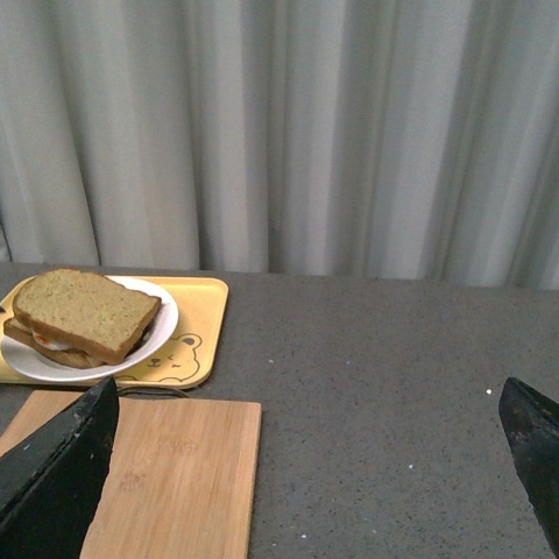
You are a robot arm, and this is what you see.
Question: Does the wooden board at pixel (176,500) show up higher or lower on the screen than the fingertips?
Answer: lower

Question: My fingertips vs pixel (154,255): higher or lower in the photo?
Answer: lower

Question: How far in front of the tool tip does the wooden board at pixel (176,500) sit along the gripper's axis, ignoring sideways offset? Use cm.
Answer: 15.9

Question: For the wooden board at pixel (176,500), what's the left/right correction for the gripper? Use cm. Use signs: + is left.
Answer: 7.7

